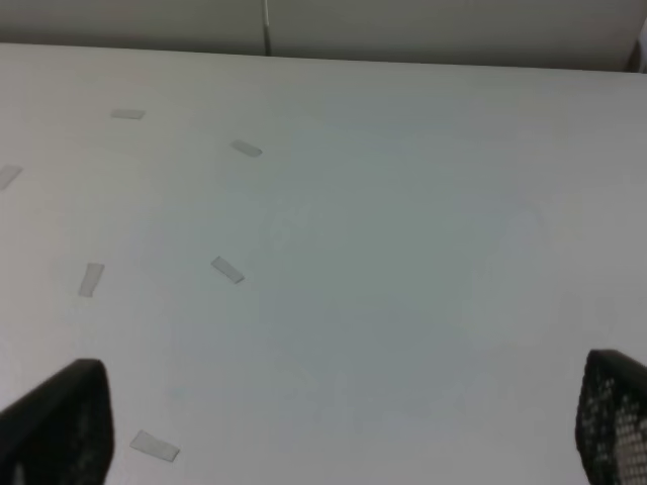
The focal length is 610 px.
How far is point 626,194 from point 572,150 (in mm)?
63

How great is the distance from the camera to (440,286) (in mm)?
418

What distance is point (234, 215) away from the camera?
466 millimetres

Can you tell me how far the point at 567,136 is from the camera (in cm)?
53.8

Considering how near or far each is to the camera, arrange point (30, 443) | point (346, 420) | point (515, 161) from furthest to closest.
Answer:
point (515, 161), point (346, 420), point (30, 443)

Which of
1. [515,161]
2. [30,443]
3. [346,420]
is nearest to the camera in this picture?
[30,443]

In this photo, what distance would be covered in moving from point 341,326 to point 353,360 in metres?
0.03

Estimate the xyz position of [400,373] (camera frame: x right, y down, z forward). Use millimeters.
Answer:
(48, 76, 367)

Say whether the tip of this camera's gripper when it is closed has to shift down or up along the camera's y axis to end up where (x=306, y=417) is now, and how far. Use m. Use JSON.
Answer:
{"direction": "down", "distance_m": 0.066}

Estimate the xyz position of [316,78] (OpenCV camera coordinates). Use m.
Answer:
(-0.004, -0.168, 0.611)

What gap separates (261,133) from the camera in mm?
546

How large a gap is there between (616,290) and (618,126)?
0.20 metres

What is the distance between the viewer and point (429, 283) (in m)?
0.42

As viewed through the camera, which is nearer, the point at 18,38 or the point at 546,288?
the point at 546,288

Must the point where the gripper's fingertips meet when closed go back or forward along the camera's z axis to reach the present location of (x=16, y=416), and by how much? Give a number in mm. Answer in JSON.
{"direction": "back", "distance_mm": 27}

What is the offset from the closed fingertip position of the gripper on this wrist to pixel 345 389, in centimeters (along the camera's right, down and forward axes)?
(0.9, 5.3, 23.8)

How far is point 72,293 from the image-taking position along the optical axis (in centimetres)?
40.1

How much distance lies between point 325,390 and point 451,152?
0.858 ft

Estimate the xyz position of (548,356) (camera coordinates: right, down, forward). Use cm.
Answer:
(14.0, 6.8, 37.8)

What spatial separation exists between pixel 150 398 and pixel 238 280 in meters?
0.10

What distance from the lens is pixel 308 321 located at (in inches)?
15.48

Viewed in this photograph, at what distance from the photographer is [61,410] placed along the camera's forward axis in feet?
0.32

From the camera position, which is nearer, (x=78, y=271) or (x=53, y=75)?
(x=78, y=271)

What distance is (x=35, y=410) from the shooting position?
0.308 feet

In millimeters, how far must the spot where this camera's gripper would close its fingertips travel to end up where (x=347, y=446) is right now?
228

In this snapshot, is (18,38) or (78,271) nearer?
(78,271)

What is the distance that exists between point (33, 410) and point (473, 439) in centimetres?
28.7
